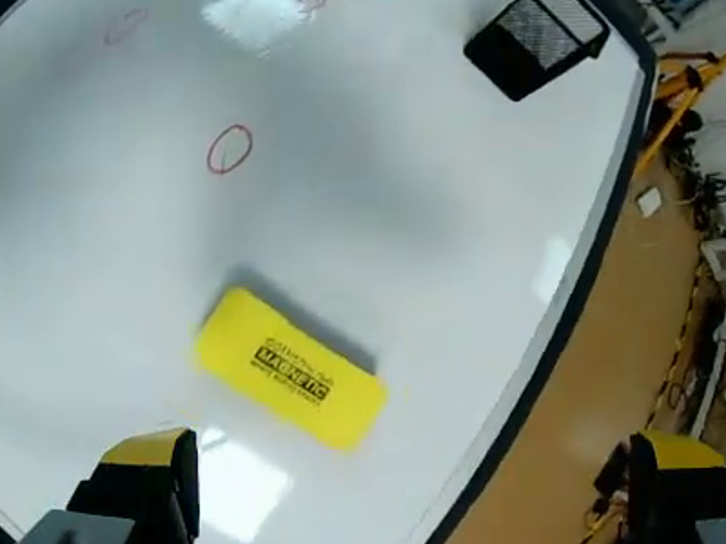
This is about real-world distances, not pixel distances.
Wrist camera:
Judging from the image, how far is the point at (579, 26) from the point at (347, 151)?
about 9.1 inches

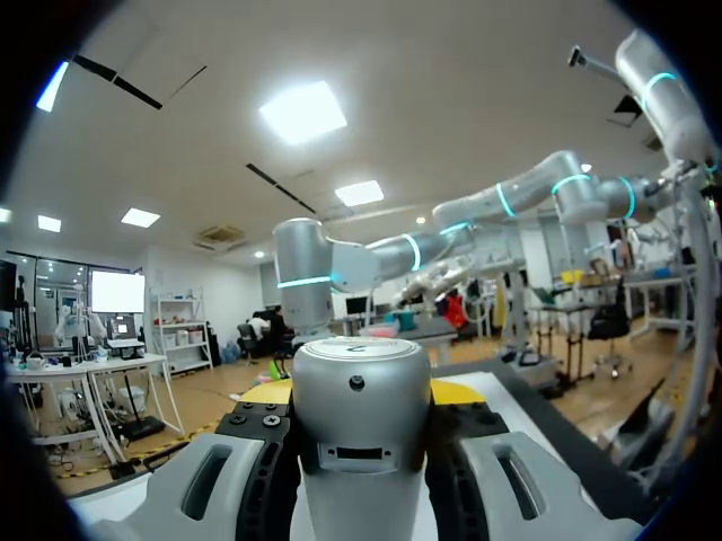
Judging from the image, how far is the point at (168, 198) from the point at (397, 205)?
about 141.8 inches

